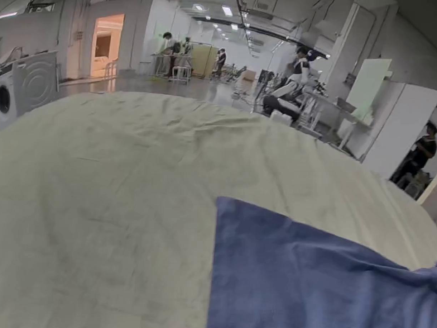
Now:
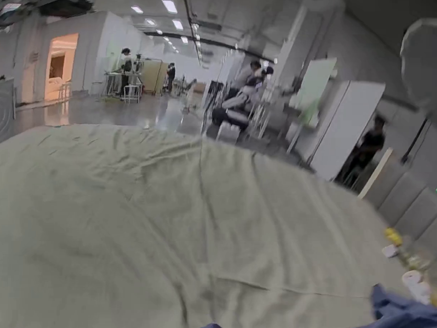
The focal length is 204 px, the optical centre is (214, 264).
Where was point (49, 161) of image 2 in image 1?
[87, 121]
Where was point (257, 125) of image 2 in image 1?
[309, 117]
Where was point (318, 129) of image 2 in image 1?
[371, 129]
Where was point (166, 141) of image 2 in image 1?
[221, 113]
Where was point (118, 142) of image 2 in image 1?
[167, 108]
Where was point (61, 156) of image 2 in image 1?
[101, 117]
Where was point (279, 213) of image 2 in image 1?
[351, 204]
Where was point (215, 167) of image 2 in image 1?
[278, 143]
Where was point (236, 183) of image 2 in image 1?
[304, 163]
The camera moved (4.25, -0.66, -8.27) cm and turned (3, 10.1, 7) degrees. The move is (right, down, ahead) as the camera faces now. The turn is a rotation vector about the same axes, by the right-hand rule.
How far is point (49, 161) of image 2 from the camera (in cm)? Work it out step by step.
Same point in image 1: (87, 121)
Lens distortion: too large to triangulate
Estimated depth ~ 38.6 cm
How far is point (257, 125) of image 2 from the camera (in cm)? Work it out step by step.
Same point in image 1: (309, 117)
Lens distortion: too large to triangulate
Estimated depth ~ 352.0 cm
